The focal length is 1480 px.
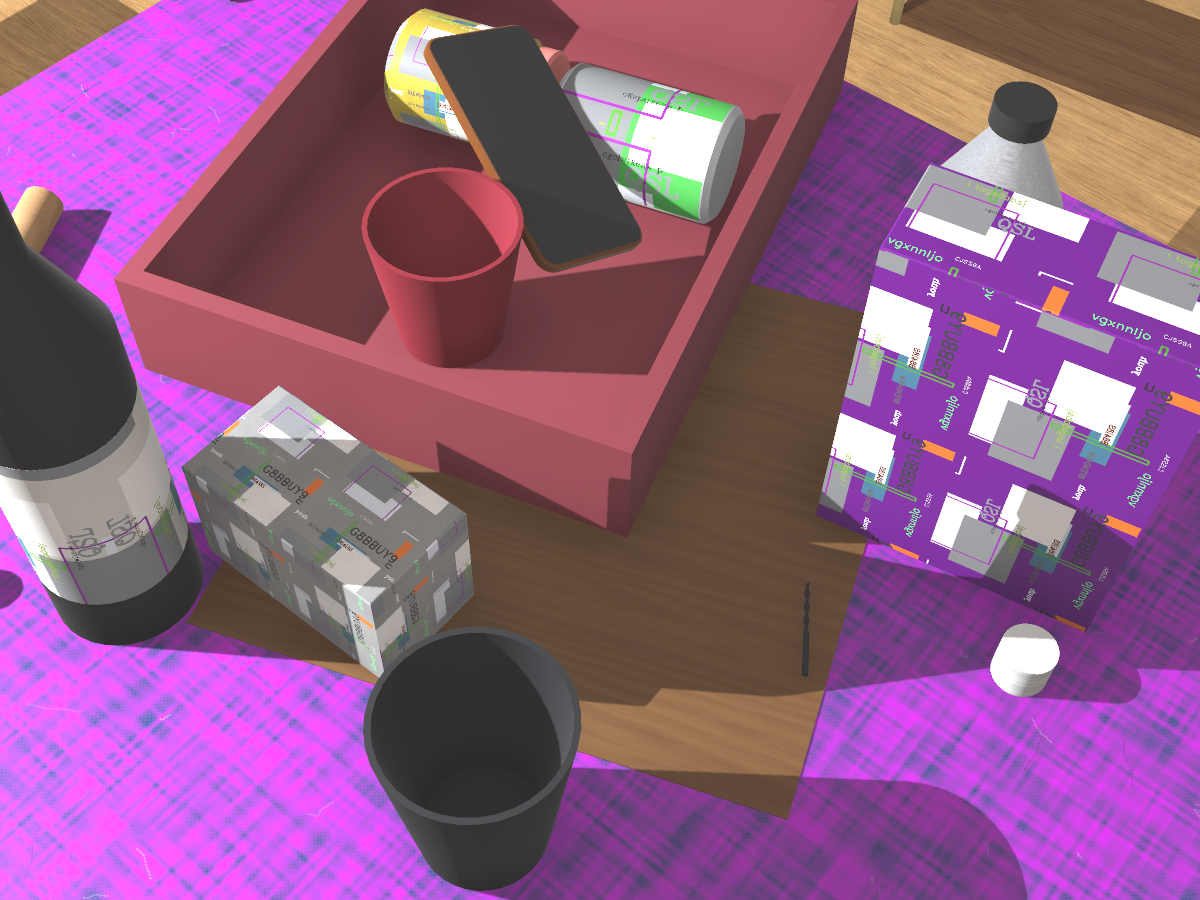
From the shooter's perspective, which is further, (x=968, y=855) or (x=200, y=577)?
(x=200, y=577)

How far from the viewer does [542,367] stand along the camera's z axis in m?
0.857

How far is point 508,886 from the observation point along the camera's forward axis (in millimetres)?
675

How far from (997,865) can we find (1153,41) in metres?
1.930

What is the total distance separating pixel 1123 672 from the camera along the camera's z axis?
2.454 feet

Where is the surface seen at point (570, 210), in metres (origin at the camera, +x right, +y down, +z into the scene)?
(-0.017, -0.138, 0.852)

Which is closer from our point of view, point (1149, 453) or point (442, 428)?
point (1149, 453)

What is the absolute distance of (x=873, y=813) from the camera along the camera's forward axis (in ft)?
2.296

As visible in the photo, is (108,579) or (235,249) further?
(235,249)

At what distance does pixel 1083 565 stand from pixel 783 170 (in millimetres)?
308

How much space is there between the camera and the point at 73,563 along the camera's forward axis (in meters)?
0.685

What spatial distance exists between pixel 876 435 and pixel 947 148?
33.4 cm

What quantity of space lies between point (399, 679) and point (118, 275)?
309 mm

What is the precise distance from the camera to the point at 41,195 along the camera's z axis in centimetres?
90.5

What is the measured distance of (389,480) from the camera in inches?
28.23

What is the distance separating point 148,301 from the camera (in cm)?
79.8

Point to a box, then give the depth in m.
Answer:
[332,529], 0.699 m

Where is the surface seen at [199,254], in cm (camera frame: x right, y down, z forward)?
(-23.0, -11.2, 84.9)
